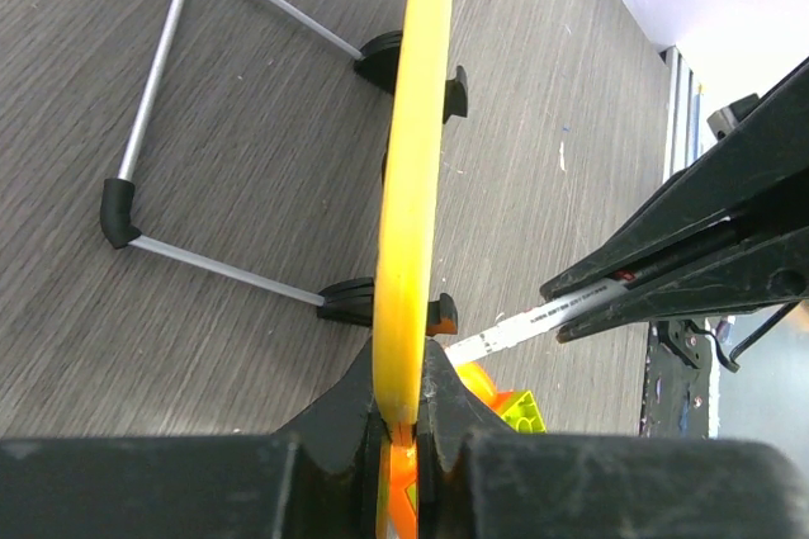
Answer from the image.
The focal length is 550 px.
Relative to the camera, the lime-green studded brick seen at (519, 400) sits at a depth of 29.4 cm.
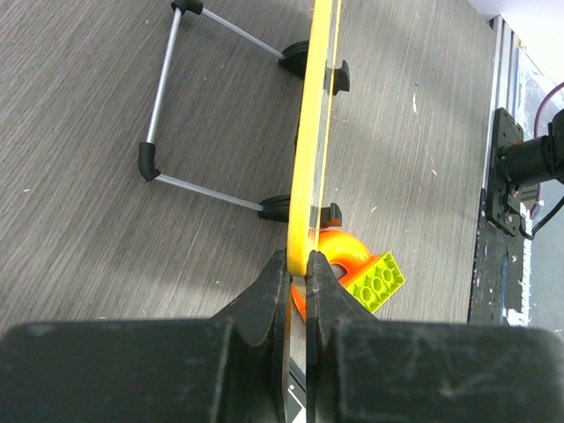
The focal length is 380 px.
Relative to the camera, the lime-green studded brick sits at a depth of 33.2 cm.
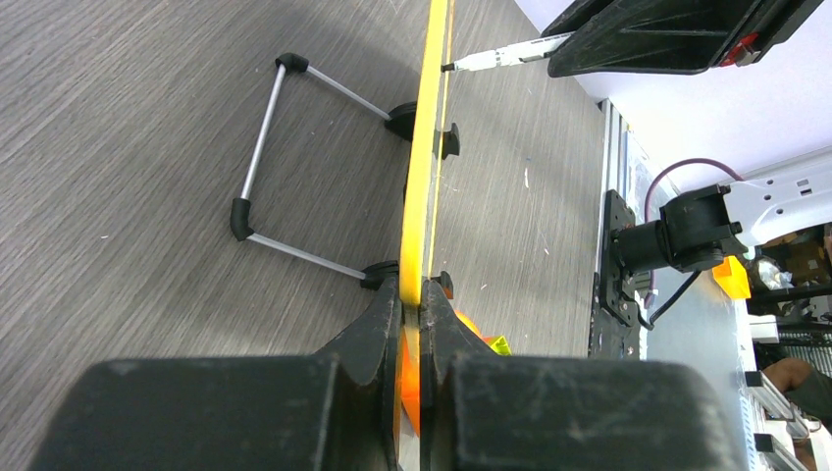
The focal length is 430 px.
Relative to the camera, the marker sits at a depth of 21.1 cm.
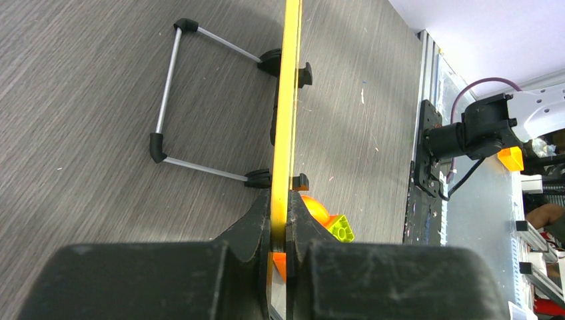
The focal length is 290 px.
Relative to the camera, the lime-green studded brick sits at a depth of 32.9 cm.
